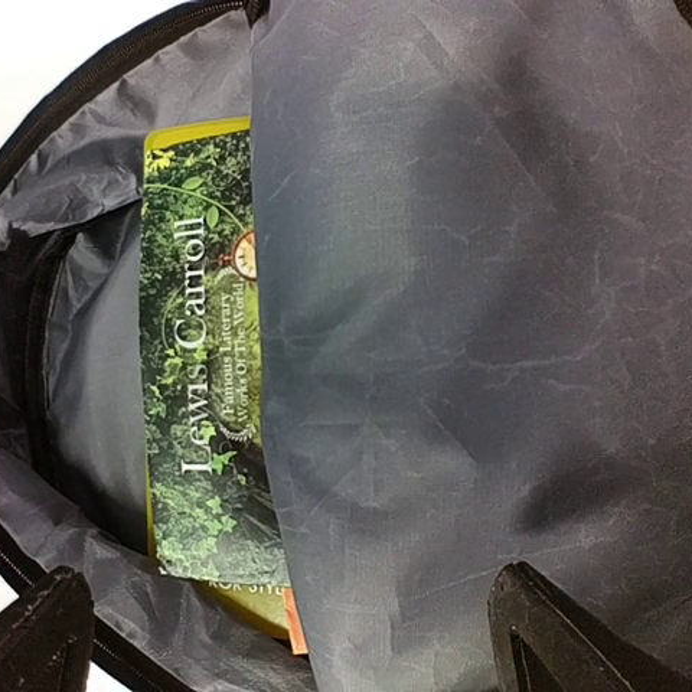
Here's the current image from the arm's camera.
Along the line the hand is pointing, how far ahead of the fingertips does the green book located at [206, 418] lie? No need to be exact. 66 mm
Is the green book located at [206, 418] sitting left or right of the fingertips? Left
